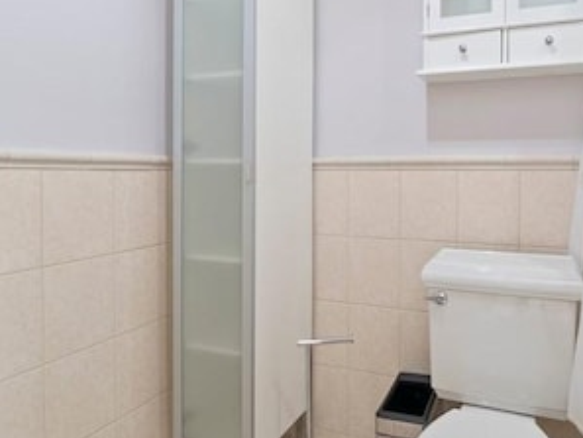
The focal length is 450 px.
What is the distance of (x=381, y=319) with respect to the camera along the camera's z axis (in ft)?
5.46

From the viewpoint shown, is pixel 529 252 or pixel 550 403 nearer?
pixel 550 403

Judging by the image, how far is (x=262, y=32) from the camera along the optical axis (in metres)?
1.37

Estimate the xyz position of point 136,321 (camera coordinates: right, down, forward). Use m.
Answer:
(-0.46, 0.30, 1.58)

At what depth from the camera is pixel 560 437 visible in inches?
54.9

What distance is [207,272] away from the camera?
5.18ft

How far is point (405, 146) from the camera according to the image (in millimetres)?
1561

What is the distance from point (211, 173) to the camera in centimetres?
154

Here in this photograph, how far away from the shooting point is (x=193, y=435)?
1.65m

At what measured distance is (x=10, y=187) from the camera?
1.22 metres

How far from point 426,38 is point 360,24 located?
0.32 m

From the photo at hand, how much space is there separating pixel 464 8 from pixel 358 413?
4.95ft

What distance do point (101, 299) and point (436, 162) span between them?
3.71 ft

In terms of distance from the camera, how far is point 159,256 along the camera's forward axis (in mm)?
1643

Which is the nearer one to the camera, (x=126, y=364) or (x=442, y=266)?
(x=442, y=266)

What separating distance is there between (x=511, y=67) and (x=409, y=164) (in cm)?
48

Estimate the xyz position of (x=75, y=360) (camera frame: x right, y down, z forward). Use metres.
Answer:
(-0.56, 0.37, 1.42)

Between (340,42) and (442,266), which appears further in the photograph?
(340,42)

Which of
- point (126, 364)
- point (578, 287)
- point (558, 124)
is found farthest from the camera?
point (126, 364)

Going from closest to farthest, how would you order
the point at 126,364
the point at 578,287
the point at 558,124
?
the point at 578,287
the point at 558,124
the point at 126,364

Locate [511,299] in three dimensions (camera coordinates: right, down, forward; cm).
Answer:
(62, 22, 118)

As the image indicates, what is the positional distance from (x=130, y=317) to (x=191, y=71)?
80 centimetres

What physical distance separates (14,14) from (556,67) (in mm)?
1467
